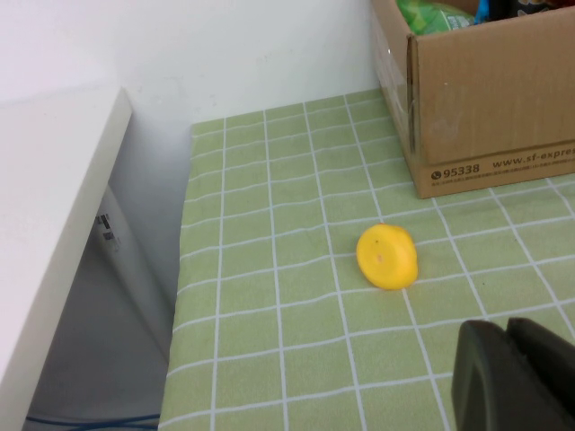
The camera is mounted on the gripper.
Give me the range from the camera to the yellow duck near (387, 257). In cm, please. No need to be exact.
About 41 cm

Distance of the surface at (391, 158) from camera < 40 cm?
No

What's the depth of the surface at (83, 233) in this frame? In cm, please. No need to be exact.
About 50 cm

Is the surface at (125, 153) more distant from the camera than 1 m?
No

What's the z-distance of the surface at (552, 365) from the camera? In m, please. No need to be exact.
About 0.09 m

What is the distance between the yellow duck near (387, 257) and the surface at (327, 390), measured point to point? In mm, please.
About 109 mm

